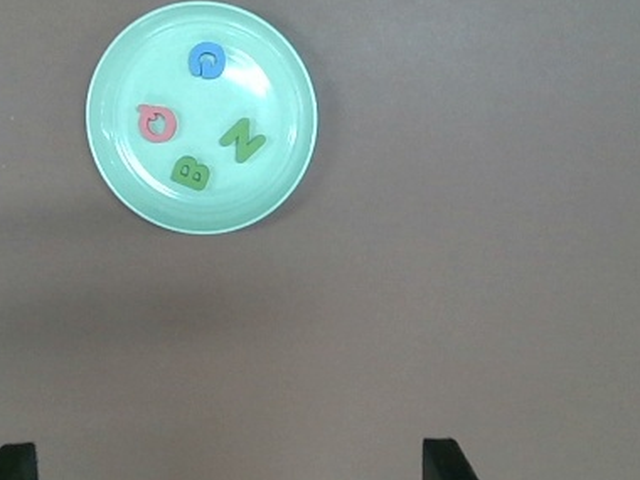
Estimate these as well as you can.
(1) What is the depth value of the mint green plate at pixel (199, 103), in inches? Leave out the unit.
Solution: 22.7
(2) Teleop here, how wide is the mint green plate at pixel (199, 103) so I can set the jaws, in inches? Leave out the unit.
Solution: 7.8
